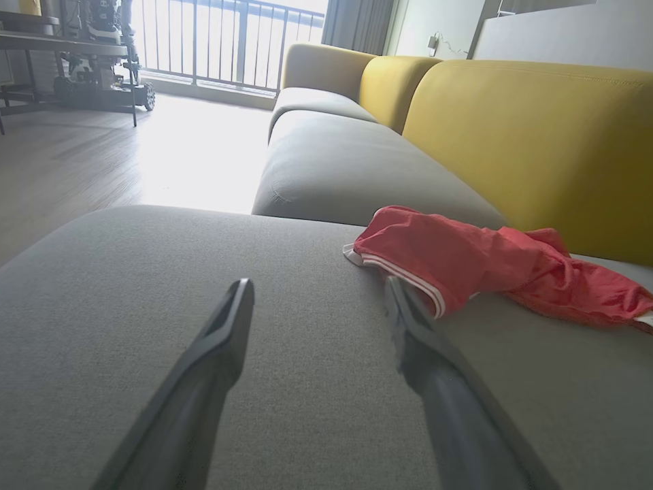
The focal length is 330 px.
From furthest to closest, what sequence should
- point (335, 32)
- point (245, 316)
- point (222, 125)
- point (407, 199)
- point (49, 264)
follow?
point (335, 32) > point (222, 125) > point (407, 199) > point (49, 264) > point (245, 316)

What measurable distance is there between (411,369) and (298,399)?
0.161 metres

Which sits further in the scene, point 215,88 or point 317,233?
point 215,88

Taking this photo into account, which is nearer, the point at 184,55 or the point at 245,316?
the point at 245,316

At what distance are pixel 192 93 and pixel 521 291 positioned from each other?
398.5 centimetres

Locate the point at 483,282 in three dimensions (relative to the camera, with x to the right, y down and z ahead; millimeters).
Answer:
(150, 36, 319)

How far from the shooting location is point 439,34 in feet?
7.008

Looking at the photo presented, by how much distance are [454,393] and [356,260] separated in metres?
0.315

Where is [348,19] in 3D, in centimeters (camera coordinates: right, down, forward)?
(22.1, -224.6, 336.8)

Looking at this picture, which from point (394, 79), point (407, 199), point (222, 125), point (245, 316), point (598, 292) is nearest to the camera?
point (245, 316)

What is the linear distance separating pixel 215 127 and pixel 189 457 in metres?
2.780

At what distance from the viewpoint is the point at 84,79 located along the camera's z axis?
2454 millimetres

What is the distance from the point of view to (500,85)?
3.179ft

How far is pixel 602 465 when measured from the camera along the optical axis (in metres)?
0.213

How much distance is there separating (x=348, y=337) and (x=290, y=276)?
9.5 centimetres

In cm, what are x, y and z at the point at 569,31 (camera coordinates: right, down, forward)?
(83.0, -72.9, 114.2)

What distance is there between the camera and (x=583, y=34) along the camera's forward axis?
1087 mm

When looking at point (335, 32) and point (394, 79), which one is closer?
point (394, 79)

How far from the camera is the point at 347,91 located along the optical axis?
9.010ft

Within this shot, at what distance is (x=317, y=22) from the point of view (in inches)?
137.94

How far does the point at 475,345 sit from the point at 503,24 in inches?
70.36

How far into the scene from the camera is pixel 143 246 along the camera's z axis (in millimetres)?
357

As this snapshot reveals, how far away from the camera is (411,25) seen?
2689 mm
